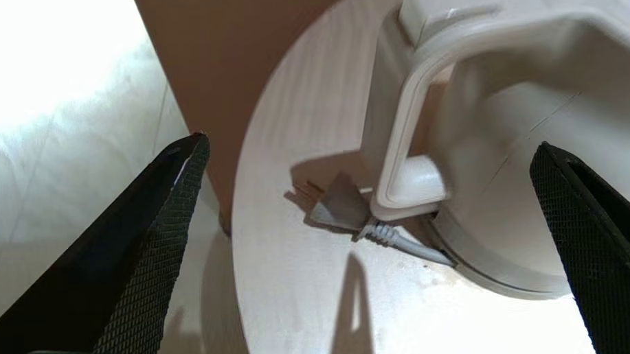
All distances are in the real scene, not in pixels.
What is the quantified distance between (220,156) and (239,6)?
0.345m

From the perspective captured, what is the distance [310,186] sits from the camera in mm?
330

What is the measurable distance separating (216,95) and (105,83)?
0.888m

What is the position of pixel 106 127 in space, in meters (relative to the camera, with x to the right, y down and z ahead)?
(-0.601, -0.142, 1.308)

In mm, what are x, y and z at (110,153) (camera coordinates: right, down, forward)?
(-570, -67, 1266)

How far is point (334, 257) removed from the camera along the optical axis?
0.311 m

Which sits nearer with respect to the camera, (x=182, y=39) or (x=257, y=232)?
(x=257, y=232)

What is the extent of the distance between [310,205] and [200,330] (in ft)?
2.720

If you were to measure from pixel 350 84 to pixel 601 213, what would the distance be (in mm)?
283

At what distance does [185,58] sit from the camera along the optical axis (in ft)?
1.972

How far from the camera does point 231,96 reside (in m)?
0.669

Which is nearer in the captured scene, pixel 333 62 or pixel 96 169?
pixel 333 62

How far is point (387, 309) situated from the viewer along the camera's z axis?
29.4 centimetres

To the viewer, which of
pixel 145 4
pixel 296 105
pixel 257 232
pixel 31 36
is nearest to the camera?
pixel 257 232

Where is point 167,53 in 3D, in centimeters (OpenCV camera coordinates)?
(-19.3, -16.2, 59.3)

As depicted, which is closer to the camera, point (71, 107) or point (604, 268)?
point (604, 268)

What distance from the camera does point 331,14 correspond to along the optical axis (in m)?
0.398

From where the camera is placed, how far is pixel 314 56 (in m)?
0.375

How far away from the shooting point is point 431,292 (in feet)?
0.989

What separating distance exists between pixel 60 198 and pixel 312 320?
112.9 cm

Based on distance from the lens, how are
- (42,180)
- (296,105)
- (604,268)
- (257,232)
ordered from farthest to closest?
(42,180)
(296,105)
(257,232)
(604,268)

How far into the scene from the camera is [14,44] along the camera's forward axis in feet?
4.815

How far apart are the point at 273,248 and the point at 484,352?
0.154 m
